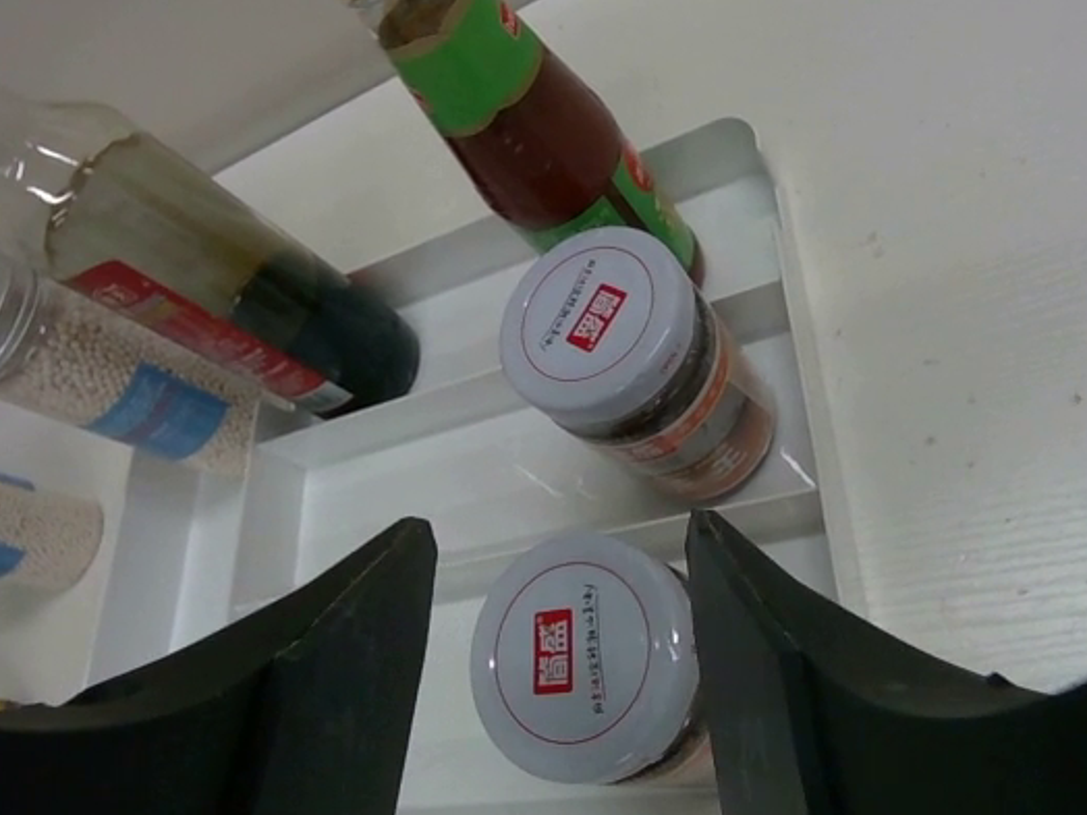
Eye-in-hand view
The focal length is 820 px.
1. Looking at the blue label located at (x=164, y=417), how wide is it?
4.6 cm
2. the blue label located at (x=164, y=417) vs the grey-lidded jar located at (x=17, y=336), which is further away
the blue label
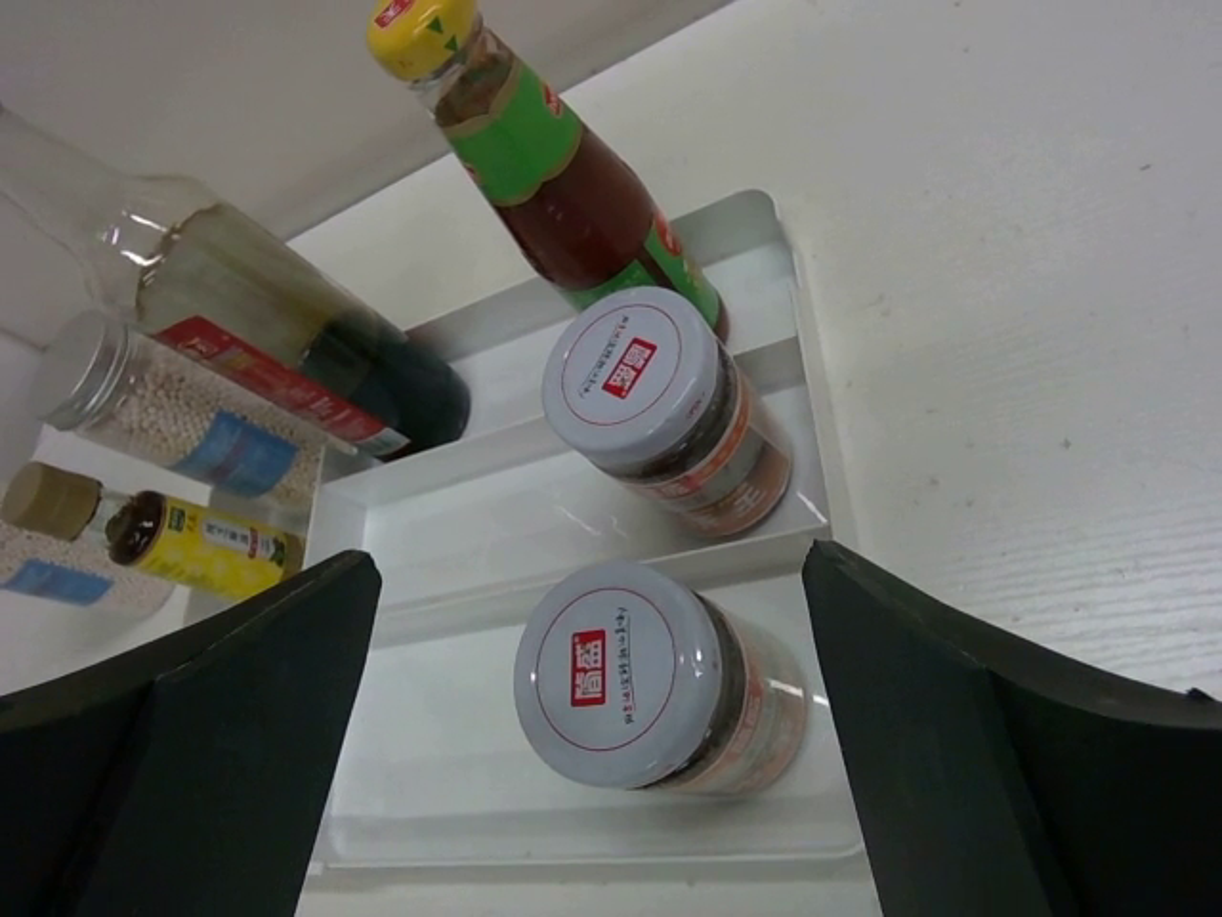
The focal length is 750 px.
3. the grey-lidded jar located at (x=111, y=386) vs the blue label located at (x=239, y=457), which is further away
the blue label
